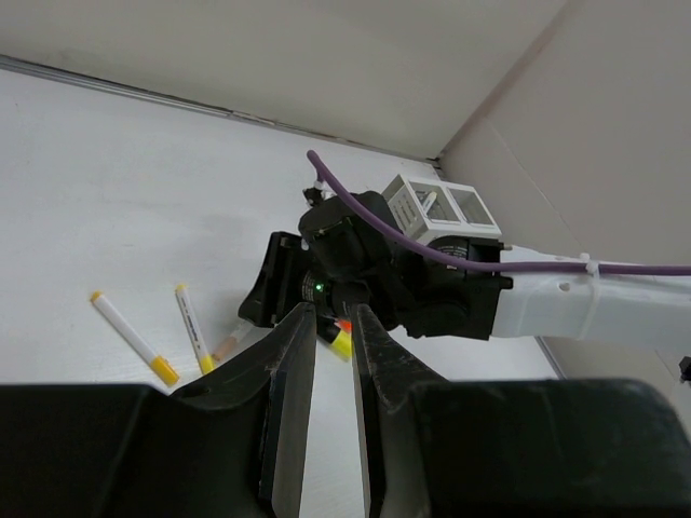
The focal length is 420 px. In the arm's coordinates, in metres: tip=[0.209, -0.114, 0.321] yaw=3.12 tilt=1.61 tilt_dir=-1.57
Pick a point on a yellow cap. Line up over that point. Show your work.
Yellow cap: pixel (159, 366)
Spot straight below the gripper: (154, 499)
Error right in the picture ~ -0.029 m
Error up in the picture ~ 0.113 m
Picture right, in the arm's axes = (cos(yaw), sin(yaw)) = (cos(3.12), sin(3.12)) = (-1.000, 0.022)
Picture up, in the arm's axes = (-sin(yaw), cos(yaw)) = (-0.022, -1.000)
Move = error right * picture right + error up * picture up = -0.029 * (-1.000, 0.022) + 0.113 * (-0.022, -1.000) = (0.027, -0.114) m
Goal = tip + move = (0.209, -0.114) + (0.027, -0.114) = (0.236, -0.228) m
Distance to move = sqrt(0.027**2 + (-0.114)**2) = 0.117 m
Lined up before moving (within 0.02 m)? 0.117 >= 0.02, so no
